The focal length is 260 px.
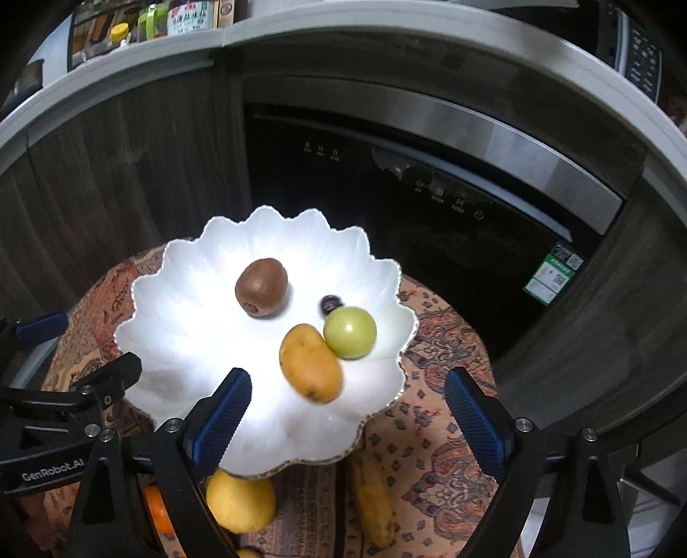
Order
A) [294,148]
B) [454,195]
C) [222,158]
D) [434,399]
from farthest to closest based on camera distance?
[222,158] > [294,148] > [454,195] > [434,399]

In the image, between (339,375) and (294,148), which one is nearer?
(339,375)

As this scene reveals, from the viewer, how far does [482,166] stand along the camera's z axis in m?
0.242

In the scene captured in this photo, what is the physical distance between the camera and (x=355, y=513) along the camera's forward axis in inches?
6.63

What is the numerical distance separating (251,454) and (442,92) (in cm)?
38.3

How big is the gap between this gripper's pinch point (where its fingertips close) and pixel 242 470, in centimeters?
10.3

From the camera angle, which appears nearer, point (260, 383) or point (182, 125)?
point (260, 383)

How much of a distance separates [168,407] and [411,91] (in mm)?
404

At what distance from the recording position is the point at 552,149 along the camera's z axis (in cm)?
17.4

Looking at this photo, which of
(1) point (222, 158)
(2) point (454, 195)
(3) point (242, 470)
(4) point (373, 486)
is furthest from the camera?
(1) point (222, 158)

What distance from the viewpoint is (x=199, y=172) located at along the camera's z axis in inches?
17.10

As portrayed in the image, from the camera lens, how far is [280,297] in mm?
259

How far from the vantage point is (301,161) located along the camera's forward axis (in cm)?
39.5

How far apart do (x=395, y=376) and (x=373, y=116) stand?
0.976 ft

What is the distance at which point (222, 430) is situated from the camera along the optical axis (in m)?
0.078

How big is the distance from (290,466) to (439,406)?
0.153 m

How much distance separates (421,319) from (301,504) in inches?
9.27

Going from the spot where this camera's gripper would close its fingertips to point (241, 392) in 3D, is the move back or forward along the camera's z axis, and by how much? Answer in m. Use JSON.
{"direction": "back", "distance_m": 0.031}

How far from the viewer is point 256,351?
25.6 cm

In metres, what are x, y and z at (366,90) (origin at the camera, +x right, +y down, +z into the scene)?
(0.024, -0.252, 0.254)

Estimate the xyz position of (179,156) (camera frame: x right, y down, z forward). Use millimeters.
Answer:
(-316, -261, 375)

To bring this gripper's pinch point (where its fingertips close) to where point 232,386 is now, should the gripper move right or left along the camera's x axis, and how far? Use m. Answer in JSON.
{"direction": "left", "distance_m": 0.046}

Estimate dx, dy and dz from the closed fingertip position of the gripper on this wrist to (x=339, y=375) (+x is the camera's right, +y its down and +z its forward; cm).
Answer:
(-0.7, 3.2, 9.0)

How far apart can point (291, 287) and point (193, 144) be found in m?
0.371

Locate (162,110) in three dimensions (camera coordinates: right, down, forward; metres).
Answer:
(-0.316, -0.317, 0.285)

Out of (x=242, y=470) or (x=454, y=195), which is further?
(x=454, y=195)

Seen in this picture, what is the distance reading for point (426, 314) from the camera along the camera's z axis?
0.308 meters
